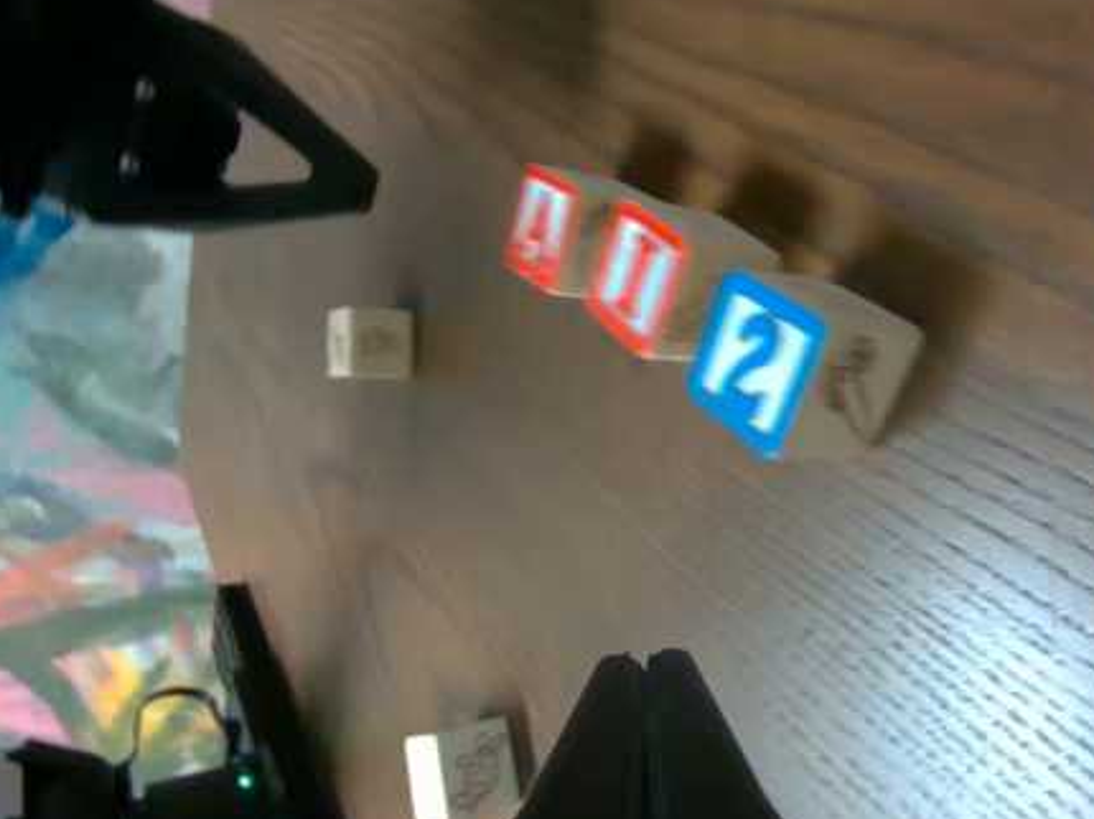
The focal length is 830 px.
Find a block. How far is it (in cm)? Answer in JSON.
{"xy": [807, 354], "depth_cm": 15.2}
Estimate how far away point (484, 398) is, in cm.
32.0
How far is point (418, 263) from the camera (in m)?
0.369
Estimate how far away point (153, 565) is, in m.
1.217
